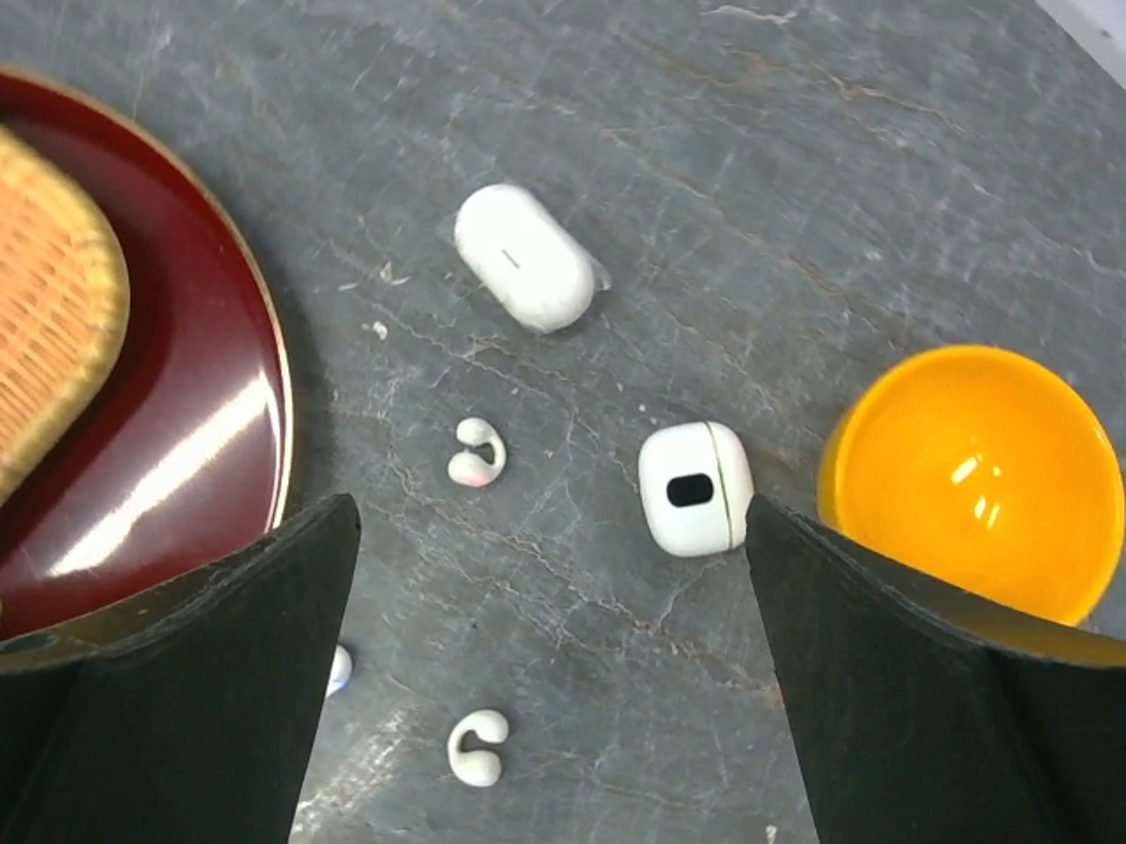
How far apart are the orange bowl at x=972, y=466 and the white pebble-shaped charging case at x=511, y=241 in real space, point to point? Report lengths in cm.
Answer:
20.9 cm
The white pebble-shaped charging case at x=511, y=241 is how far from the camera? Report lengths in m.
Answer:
0.277 m
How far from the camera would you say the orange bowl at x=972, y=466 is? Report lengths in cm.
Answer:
27.9 cm
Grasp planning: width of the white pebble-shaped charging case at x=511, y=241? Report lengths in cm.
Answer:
3.9 cm
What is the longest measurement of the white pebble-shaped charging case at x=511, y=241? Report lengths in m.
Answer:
0.067 m
